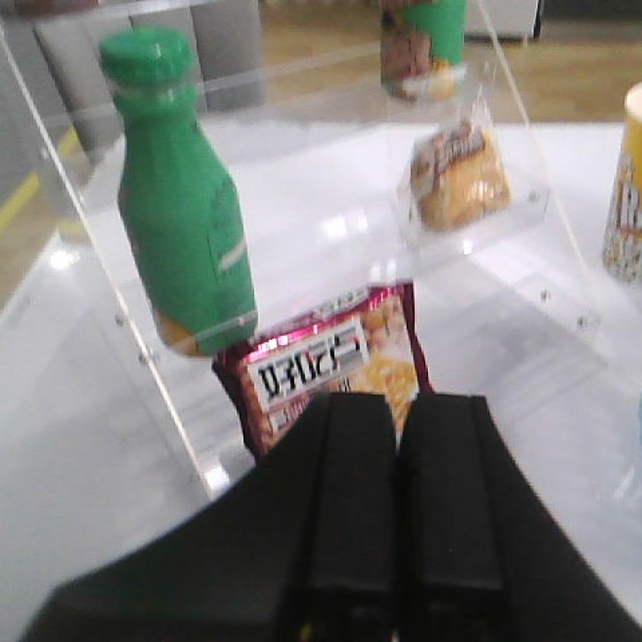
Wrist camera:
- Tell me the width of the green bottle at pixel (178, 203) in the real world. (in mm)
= 62
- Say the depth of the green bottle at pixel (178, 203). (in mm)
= 355
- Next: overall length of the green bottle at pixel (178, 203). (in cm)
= 18.8
